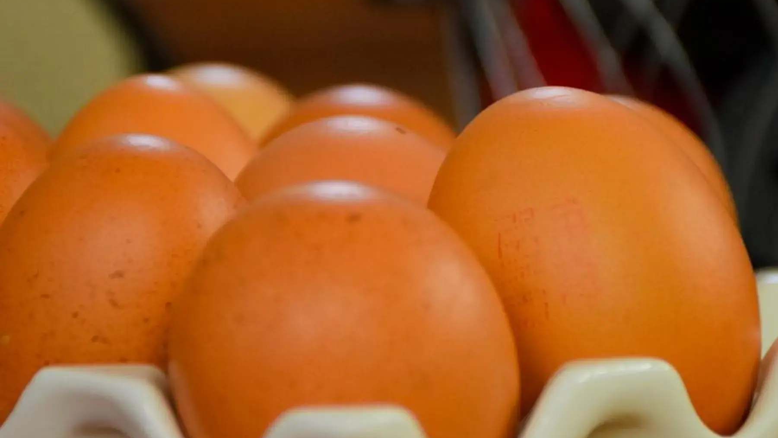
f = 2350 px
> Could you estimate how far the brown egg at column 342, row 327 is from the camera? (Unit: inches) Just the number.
11.9
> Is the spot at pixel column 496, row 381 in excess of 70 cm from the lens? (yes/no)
no
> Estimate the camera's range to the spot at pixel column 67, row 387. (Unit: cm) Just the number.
31.5
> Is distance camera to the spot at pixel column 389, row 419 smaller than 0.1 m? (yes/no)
no
